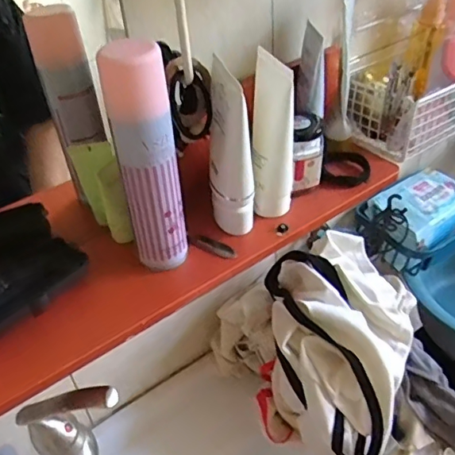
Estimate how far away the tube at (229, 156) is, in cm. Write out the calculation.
Edges: (219, 59), (234, 236)
Real size ≈ 15.2 cm
Apparent size = √((234 − 219)² + (236 − 59)²) = 178 px
Focal length ≈ 500 px
Distance from the camera = focal length × real size / apparent size = 500 × 15.2 / 178 = 42.7 cm
